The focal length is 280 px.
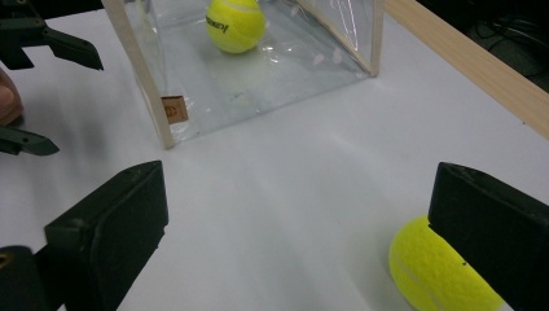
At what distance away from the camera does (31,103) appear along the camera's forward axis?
0.977ft

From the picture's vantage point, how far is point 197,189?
0.246 m

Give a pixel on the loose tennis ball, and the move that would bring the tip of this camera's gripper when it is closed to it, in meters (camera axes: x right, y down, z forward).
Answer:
(440, 272), offset (0.085, 0.060, 0.045)

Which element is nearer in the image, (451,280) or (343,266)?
(451,280)

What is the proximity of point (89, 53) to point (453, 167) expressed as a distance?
0.257 metres

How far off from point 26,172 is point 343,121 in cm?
30.2

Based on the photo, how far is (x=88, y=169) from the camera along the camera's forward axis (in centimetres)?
25.5

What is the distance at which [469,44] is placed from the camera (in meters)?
0.399

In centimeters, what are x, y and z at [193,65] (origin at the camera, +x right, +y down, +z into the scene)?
(-9.6, -10.7, 33.5)

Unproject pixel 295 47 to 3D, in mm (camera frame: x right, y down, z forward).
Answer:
(28, -137, 356)

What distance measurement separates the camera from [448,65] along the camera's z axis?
0.342 m

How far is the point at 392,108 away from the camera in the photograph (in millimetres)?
301

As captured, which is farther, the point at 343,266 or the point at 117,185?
the point at 343,266

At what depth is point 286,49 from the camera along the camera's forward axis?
353mm

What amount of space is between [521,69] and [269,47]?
1507 mm

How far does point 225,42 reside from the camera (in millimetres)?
312

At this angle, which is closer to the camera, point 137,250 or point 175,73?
point 137,250

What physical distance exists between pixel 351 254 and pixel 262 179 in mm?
96
